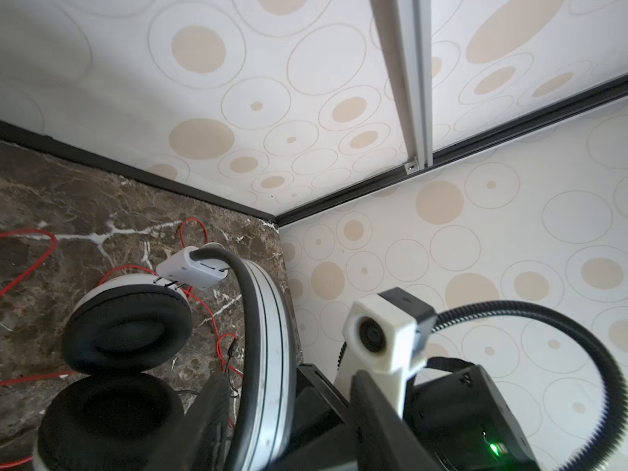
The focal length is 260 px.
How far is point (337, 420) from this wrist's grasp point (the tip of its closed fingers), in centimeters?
8.8

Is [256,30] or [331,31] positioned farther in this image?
[331,31]

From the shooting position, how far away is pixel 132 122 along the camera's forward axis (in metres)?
0.342

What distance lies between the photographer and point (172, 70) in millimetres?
293

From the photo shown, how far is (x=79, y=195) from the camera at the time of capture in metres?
0.309

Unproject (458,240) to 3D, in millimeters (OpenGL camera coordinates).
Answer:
(344, -12, -678)

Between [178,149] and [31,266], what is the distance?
0.820 ft

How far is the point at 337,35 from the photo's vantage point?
313mm

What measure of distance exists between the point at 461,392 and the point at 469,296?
0.521 metres

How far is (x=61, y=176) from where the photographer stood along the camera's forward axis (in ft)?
0.966

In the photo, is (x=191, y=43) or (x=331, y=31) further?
(x=331, y=31)

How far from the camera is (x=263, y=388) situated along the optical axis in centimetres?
12.1

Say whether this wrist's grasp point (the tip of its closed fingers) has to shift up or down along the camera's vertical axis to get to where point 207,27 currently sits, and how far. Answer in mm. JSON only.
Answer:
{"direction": "up", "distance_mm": 252}

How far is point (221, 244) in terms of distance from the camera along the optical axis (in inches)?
20.91

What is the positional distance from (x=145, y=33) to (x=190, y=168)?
9.96 inches

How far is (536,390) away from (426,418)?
1.872 ft

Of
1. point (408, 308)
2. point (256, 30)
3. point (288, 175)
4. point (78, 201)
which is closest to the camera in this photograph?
point (408, 308)

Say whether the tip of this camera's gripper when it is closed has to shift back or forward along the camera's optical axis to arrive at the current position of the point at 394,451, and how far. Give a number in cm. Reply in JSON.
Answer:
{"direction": "back", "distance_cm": 3.2}

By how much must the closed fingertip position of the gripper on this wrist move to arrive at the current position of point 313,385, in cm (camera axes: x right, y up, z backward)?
(0.9, -4.3, -8.3)

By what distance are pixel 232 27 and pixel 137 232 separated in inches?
11.27

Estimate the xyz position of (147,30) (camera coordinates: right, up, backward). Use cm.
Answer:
(-16.6, 19.1, -24.6)

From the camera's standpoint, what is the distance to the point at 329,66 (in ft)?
1.163

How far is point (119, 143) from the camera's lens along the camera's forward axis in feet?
1.205

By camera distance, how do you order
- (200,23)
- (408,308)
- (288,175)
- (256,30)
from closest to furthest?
(408,308), (200,23), (256,30), (288,175)

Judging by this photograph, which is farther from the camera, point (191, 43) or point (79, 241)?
point (79, 241)

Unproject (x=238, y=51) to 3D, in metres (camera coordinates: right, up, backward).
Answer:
(-0.088, 0.199, -0.297)

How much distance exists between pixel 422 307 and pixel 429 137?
1.530 ft
